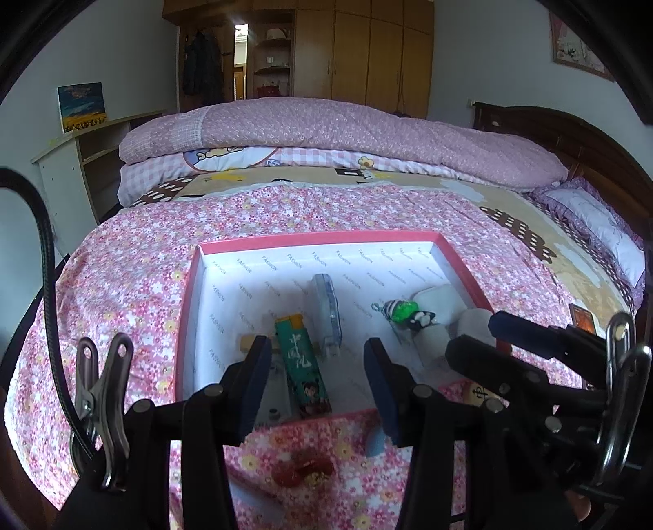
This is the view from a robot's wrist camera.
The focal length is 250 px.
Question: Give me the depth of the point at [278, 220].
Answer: 365 mm.

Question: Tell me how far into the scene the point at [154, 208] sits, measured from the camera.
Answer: 365 mm.

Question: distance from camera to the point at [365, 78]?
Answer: 2045 mm.

